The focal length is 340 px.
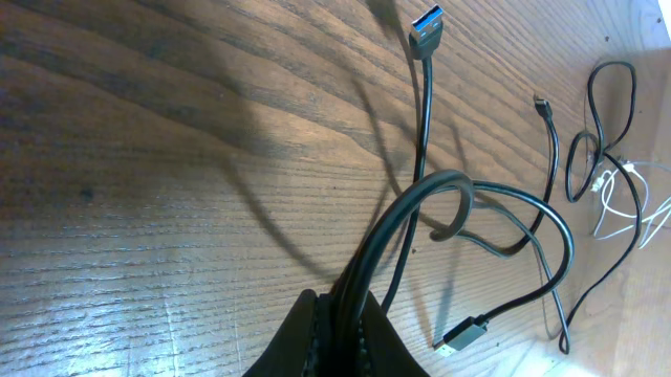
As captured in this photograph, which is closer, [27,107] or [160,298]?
[27,107]

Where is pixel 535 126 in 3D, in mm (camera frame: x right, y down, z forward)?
(186, -59, 320)

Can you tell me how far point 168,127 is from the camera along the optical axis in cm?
11.3

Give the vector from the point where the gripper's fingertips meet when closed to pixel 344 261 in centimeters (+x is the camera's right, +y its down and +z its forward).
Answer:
(0.4, 0.4, 8.1)

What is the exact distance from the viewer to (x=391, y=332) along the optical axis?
0.071m

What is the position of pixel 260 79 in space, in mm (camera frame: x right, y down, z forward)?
(-30, -43, 132)

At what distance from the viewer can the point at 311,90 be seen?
0.149 meters

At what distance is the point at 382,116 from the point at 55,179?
13.8cm

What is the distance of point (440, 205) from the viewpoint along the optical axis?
0.228 meters

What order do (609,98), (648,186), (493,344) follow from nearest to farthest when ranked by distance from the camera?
1. (493,344)
2. (609,98)
3. (648,186)

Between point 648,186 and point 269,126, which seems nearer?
point 269,126

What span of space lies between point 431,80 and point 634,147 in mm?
690

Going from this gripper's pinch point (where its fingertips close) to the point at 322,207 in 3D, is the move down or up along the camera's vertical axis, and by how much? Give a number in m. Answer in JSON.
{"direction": "up", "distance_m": 0.025}

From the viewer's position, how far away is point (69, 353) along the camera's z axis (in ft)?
0.337

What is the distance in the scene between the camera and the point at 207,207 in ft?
0.410

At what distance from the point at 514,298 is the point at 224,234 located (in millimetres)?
321

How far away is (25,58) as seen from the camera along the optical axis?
8.8 cm

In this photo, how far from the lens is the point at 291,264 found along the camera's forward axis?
154 millimetres

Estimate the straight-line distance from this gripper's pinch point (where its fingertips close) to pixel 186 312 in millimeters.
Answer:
64

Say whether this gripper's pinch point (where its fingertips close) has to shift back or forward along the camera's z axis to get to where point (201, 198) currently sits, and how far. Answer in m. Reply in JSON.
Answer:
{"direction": "forward", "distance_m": 0.028}

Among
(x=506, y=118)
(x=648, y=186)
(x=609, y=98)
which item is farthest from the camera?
(x=648, y=186)

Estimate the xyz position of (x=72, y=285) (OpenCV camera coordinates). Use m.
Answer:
(-0.080, 0.029, 0.101)

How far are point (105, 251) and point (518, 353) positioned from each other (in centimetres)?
41.4

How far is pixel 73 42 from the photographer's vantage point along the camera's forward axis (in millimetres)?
94

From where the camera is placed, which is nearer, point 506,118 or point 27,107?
point 27,107

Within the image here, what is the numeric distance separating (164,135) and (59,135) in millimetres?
27

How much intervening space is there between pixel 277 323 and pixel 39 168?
105 millimetres
